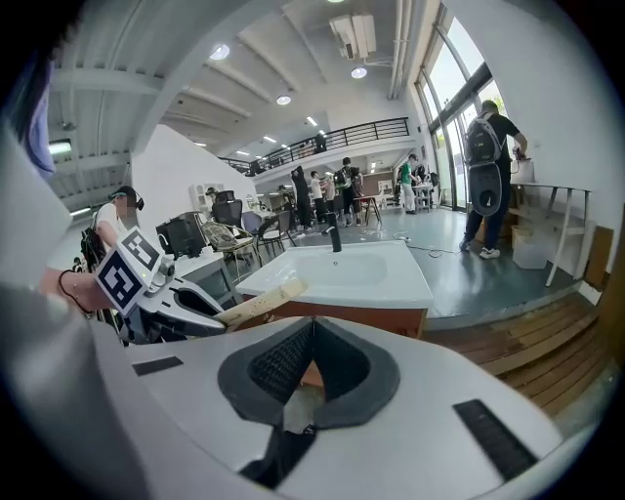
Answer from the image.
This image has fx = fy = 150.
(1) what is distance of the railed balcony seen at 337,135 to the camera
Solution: Approximately 16.4 feet
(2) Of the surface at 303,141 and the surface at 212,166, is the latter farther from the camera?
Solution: No
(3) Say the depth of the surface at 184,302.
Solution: Approximately 0.6 feet
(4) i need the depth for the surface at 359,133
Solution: Approximately 15.5 feet
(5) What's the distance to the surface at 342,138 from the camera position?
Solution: Approximately 16.4 feet
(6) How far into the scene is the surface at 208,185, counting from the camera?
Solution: Approximately 11.4 feet
